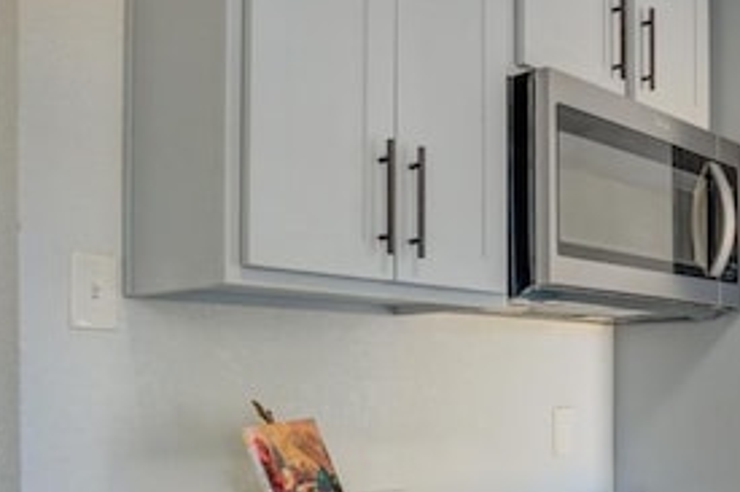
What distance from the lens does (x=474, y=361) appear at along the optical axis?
227 cm

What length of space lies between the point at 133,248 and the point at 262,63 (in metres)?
0.41

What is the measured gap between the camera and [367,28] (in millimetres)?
1696

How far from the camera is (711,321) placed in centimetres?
240

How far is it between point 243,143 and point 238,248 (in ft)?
0.52

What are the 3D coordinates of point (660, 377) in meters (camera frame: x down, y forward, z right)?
(0.35, 2.51, 0.79)

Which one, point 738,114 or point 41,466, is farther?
point 738,114

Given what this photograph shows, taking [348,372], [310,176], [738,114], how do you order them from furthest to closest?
[738,114] → [348,372] → [310,176]

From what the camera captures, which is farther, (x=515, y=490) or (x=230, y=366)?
(x=515, y=490)

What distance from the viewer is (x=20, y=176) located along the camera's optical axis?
1688 mm

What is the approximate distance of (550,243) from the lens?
1840 mm

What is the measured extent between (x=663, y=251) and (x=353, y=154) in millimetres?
834

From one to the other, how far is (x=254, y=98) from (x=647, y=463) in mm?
1560

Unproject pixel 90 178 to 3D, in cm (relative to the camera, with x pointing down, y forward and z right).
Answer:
(-10, 175, -46)

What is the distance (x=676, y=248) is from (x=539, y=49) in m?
0.56

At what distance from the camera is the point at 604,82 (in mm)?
2140

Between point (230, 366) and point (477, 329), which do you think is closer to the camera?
point (230, 366)

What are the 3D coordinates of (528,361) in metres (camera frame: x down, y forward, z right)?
(0.29, 2.38, 0.40)

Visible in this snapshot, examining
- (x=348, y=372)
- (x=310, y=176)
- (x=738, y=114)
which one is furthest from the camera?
(x=738, y=114)

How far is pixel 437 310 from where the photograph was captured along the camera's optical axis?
203 cm

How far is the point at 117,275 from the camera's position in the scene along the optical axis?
1.74 m

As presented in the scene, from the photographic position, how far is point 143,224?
5.66 ft

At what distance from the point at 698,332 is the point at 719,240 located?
12.5 inches
